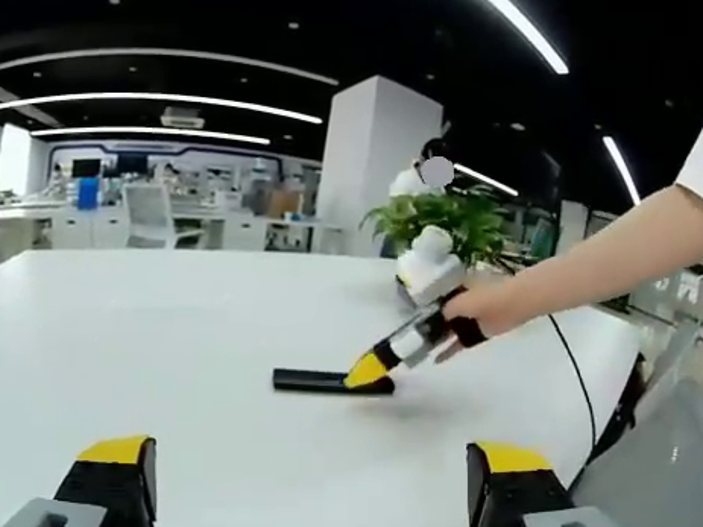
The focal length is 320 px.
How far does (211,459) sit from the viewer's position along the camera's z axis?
0.221 meters

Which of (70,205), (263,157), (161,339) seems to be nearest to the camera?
(161,339)

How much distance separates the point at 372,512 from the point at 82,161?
432.3 cm

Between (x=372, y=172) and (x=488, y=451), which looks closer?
(x=488, y=451)

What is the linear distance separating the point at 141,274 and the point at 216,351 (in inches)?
17.37

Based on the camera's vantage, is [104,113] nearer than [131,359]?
No

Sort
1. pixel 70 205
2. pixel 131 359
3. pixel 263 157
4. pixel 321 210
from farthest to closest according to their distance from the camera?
pixel 263 157 → pixel 321 210 → pixel 70 205 → pixel 131 359

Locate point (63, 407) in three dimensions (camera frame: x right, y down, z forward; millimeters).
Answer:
(-291, 145, 203)

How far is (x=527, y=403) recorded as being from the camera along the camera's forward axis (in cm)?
38.8

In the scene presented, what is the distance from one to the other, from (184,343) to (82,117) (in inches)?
196.47

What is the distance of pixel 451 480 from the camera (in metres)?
0.240

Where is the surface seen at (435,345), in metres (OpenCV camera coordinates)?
(0.097, 0.092, 0.352)

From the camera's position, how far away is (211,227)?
2.346 meters

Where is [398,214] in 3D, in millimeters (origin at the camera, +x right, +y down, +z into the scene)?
(119, -121, 795)

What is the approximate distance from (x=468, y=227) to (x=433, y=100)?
2601 millimetres

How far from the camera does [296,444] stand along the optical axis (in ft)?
0.875

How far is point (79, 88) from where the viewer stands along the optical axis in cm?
225.5

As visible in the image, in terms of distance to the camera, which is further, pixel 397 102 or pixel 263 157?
pixel 263 157

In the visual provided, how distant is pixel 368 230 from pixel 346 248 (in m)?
0.286

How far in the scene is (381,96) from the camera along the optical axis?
2532 millimetres

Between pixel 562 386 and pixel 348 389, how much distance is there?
0.386 m

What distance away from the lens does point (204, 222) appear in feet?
7.719

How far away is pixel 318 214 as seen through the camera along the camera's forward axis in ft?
10.442
